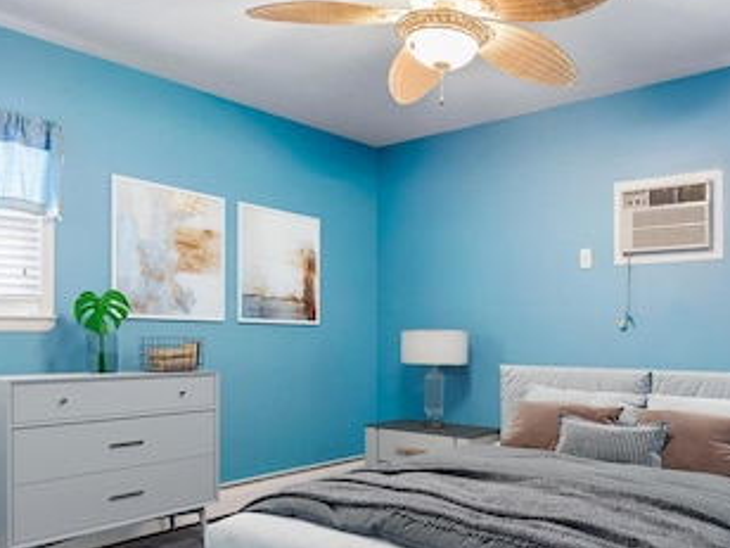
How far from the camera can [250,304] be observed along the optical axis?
450cm

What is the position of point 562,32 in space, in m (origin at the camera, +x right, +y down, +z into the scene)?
(0.98, -1.18, 3.23)

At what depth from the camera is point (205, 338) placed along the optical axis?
4.28m

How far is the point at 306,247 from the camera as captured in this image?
4801mm

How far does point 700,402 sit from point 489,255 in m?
1.92

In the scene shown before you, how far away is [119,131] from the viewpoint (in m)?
4.07

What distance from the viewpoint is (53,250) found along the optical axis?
380 cm

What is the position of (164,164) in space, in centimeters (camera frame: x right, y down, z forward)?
(-107, -59, 421)

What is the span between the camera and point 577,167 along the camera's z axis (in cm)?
404

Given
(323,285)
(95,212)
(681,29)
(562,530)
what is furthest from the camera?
(323,285)

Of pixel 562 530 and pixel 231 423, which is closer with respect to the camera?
pixel 562 530

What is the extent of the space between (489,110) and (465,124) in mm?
326

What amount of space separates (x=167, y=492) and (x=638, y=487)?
248 centimetres

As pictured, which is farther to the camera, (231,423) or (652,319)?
(231,423)

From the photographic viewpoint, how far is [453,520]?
1.93 m

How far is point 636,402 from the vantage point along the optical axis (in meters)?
3.18

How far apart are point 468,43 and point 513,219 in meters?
1.93

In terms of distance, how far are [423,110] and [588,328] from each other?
1782 mm

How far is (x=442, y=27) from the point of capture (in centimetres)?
255

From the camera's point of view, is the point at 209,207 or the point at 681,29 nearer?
the point at 681,29

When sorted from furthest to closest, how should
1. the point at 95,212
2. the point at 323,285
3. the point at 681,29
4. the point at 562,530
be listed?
the point at 323,285 > the point at 95,212 > the point at 681,29 > the point at 562,530

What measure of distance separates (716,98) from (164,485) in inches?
141

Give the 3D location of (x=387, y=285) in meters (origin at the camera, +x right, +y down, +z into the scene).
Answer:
(0.21, 0.10, 5.15)
